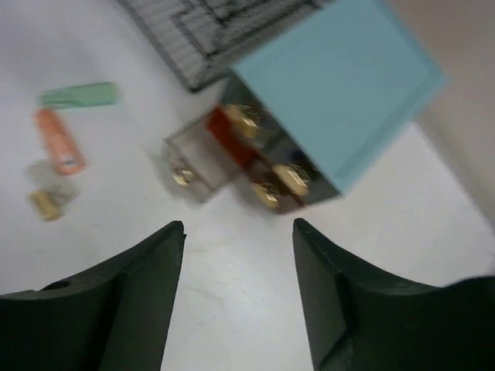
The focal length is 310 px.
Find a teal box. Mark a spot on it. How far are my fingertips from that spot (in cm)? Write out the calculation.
Where the fingertips would meet: at (238, 227), depth ≈ 14.9 cm
Teal box: at (336, 86), depth ≈ 32.2 cm
Forward = object depth - fingertip depth = 32.2 - 14.9 = 17.3 cm
Right of the fingertips ≈ 9.7 cm
Down from the fingertips ≈ -12.6 cm
Straight-line distance = √(forward² + right² + down²) = √(17.3² + 9.7² + (-12.6)²) = 23.5 cm
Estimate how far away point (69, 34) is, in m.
0.39
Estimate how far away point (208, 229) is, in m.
0.39
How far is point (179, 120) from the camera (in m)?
0.41
